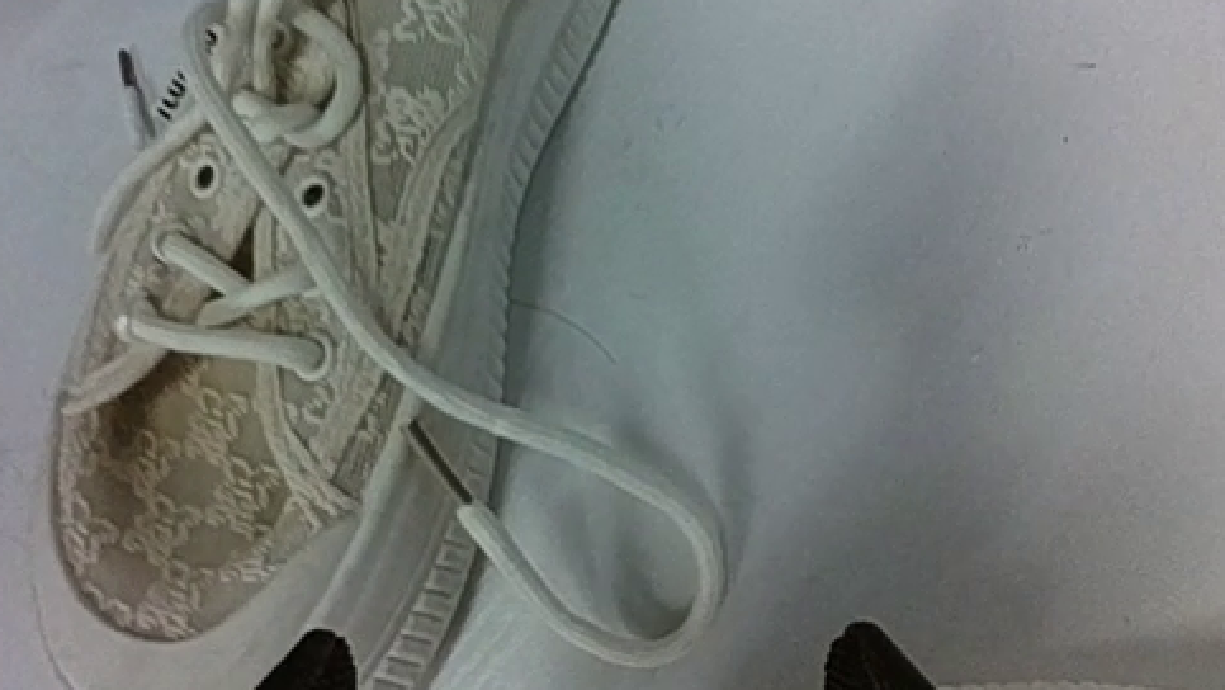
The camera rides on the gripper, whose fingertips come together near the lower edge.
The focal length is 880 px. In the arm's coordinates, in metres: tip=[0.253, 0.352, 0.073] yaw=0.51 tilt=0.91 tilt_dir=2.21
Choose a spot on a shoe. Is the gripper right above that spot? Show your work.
Shoe: at (282, 414)
Where the gripper would land: (668, 641)
Gap right in the picture ≈ -0.062 m
Gap up in the picture ≈ 0.039 m
Picture right, in the arm's axes = (cos(yaw), sin(yaw)) = (cos(0.51), sin(0.51)) = (0.873, 0.488)
Picture up, in the arm's axes = (-sin(yaw), cos(yaw)) = (-0.488, 0.873)
Move = gap right × picture right + gap up × picture up = -0.062 × (0.873, 0.488) + 0.039 × (-0.488, 0.873) = (-0.073, 0.004) m
New position = tip + move = (0.253, 0.352) + (-0.073, 0.004) = (0.180, 0.356) m
Length of the move = √((-0.073)² + 0.004²) = 0.073 m
Lined up (within 0.02 m)? 0.073 ≥ 0.02, so no
